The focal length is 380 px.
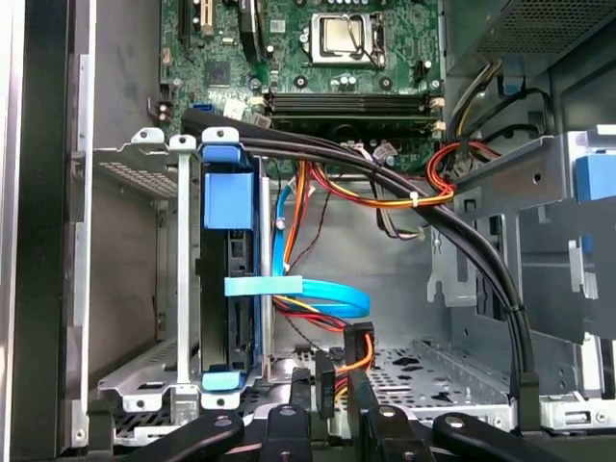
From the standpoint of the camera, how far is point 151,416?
0.169 metres

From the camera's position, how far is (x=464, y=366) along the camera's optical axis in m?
0.277

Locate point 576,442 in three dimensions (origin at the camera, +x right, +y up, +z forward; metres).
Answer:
(0.115, -0.088, 0.161)

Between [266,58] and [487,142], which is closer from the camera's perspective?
[266,58]

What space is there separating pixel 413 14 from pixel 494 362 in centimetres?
29.8

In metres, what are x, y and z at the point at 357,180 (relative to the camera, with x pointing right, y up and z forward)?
(0.044, 0.049, 0.339)

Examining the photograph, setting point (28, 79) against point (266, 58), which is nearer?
point (28, 79)

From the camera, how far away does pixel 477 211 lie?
27.9cm

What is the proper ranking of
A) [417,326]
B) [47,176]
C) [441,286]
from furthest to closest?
[417,326] > [441,286] > [47,176]

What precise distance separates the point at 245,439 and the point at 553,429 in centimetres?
14.7

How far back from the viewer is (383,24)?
0.333 metres

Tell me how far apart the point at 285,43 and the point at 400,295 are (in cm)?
24.3

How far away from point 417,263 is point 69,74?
0.284m

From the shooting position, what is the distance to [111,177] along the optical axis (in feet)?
0.753

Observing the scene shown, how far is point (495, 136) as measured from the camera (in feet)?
1.119

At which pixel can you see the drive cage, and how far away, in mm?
(144, 288), 291 mm

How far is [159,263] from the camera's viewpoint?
12.75 inches

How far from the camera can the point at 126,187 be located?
25.5cm
